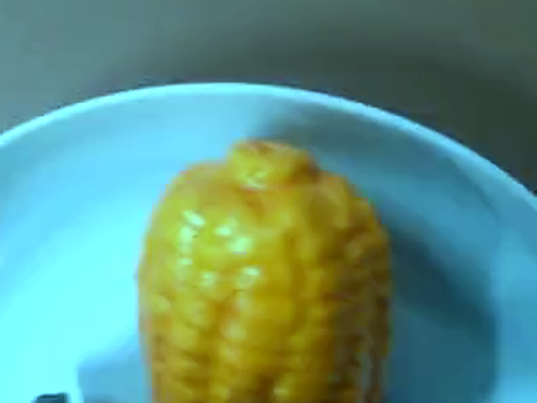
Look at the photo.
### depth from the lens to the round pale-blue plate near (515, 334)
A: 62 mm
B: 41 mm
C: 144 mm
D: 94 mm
C

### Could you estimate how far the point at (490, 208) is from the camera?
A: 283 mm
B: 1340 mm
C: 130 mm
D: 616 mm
C

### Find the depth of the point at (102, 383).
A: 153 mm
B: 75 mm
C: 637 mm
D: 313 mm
A

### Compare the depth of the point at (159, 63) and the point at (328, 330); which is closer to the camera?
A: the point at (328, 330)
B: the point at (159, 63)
A

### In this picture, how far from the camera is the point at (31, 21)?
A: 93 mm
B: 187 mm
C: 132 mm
C

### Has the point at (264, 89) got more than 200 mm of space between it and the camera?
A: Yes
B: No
B

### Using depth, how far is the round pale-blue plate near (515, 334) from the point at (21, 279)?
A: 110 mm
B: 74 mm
A

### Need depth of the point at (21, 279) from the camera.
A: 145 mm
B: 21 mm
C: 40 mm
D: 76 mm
A

